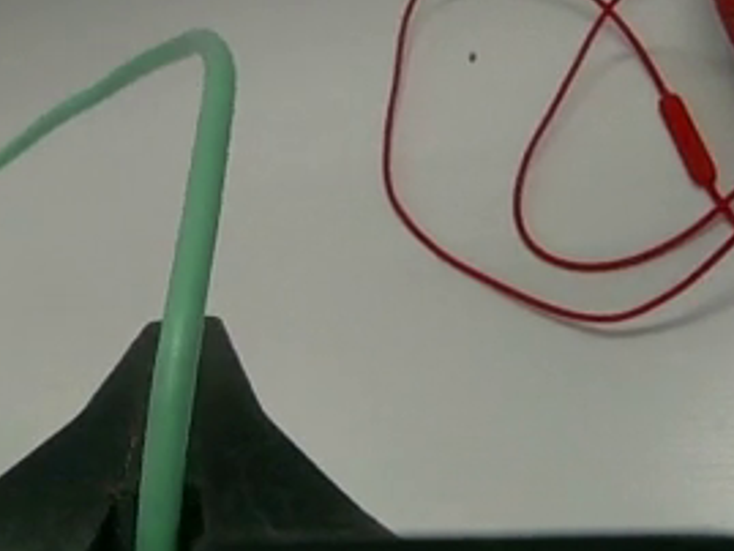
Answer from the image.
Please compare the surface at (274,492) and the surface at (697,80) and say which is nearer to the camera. Comparing the surface at (274,492) with the surface at (697,80), the nearer to the camera is the surface at (274,492).
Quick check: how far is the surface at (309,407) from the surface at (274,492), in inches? The distance separating the surface at (309,407) and the surface at (274,492) is roughly 14.1 in.
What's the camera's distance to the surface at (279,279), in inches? The surface at (279,279) lies at roughly 18.8 in from the camera.
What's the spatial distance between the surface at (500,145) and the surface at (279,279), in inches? The segment joining the surface at (500,145) and the surface at (279,279) has a length of 4.4 in.
